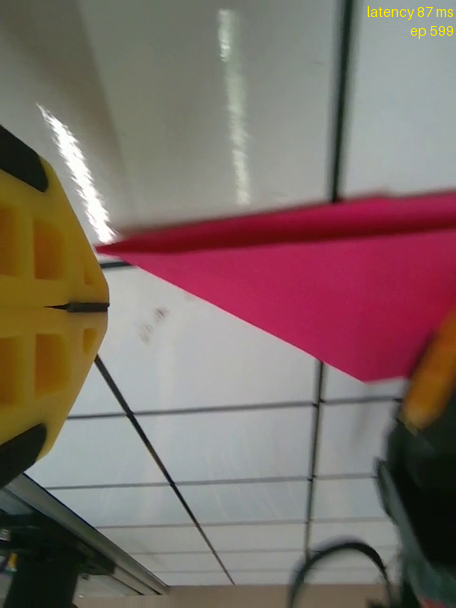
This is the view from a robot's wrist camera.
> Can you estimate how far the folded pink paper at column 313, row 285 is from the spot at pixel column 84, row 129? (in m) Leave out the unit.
0.086
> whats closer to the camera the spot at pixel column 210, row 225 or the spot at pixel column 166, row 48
spot at pixel column 166, row 48
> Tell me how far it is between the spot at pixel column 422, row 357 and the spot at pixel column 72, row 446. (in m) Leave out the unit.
0.203
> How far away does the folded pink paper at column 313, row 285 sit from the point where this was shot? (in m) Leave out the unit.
0.133
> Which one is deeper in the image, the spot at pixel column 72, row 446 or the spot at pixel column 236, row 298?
spot at pixel column 72, row 446
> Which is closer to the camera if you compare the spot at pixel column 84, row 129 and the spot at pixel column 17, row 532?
spot at pixel column 84, row 129
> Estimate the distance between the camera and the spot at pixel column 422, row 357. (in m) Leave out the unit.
0.151
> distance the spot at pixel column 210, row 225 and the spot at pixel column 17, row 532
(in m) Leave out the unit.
0.376
